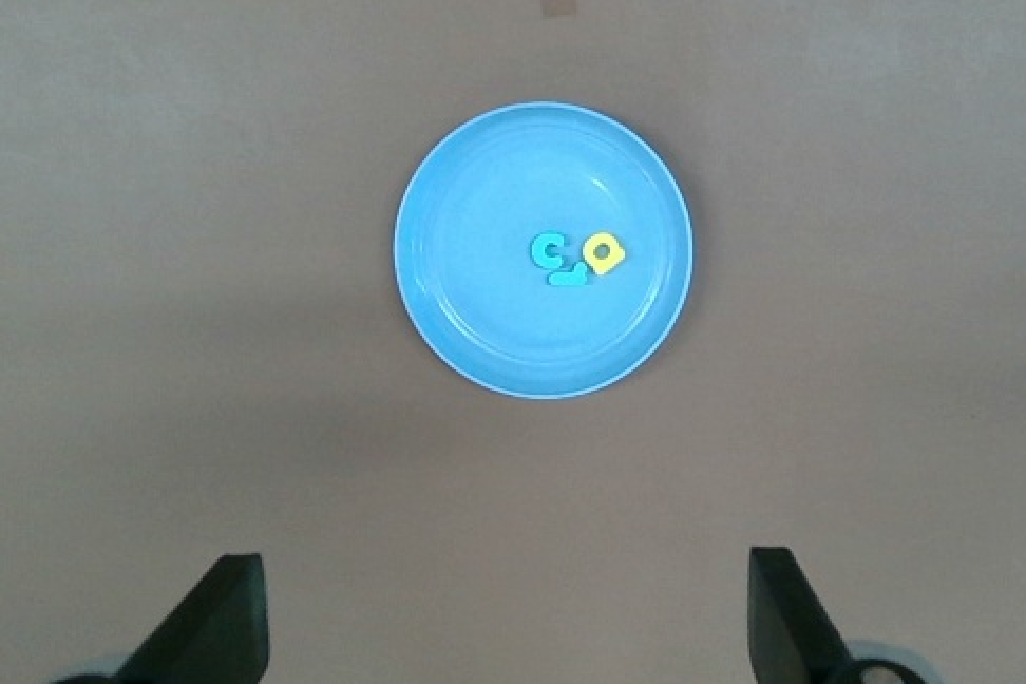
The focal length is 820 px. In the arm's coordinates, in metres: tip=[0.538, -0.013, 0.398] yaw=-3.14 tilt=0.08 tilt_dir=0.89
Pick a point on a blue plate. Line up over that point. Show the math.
Blue plate: at (545, 235)
Spot straight below the gripper: (579, 264)
Error right in the image ≈ -0.022 m
Error up in the image ≈ 0.019 m
Image right, in the arm's axes = (cos(yaw), sin(yaw)) = (cos(-3.14), sin(-3.14)) = (-1.000, -0.002)
Image up, in the arm's axes = (-sin(yaw), cos(yaw)) = (0.002, -1.000)
Move = error right × image right + error up × image up = -0.022 × (-1.000, -0.002) + 0.019 × (0.002, -1.000) = (0.022, -0.019) m
Goal = tip + move = (0.538, -0.013) + (0.022, -0.019) = (0.560, -0.032) m
Length of the move = √(0.022² + (-0.019)²) = 0.029 m
Lined up before the move (within 0.02 m)? 0.029 ≥ 0.02, so no
